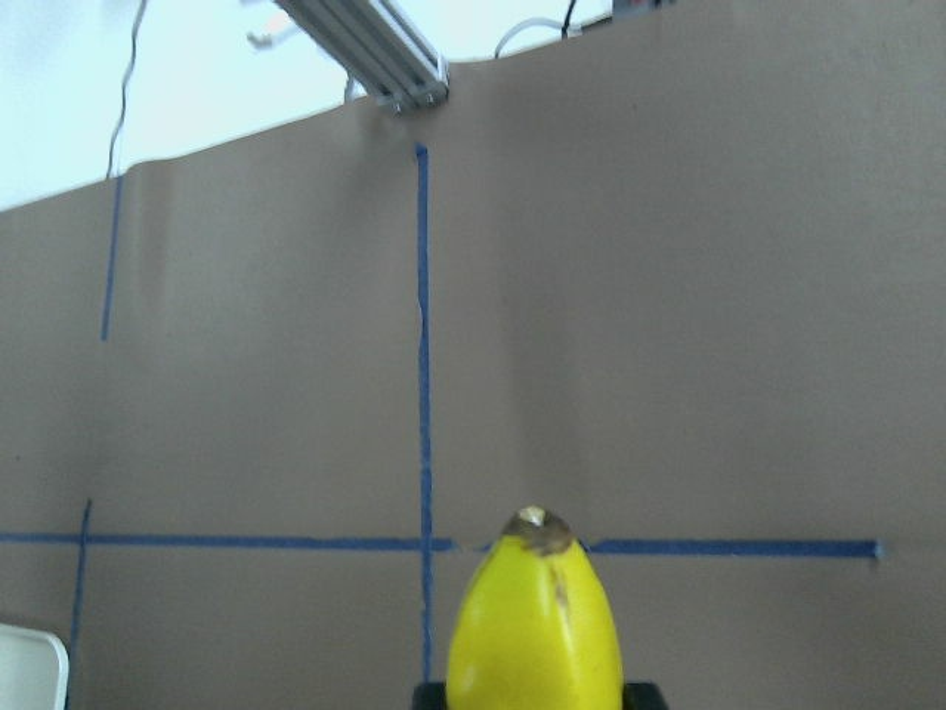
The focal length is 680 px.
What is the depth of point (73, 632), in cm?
67.3
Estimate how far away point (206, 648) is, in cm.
59.9
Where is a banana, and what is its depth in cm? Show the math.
Position in the image: (534, 644)
Endpoints: (461, 607), (608, 607)
Size in pixels = 608 - 461 = 147 px
Actual size ≈ 3.1 cm
Distance from the camera = focal length * actual size / size in pixels = 680 * 3.1 / 147 = 14.3 cm
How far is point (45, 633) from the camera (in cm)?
68.3
